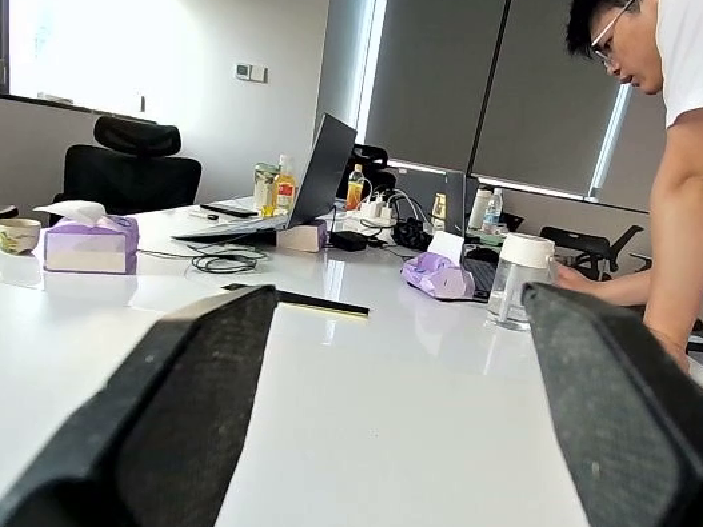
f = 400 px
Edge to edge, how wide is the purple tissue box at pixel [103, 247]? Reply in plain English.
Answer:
It's about 6.2 centimetres across.
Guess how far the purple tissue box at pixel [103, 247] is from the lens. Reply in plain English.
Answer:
I'd say 55.8 centimetres.
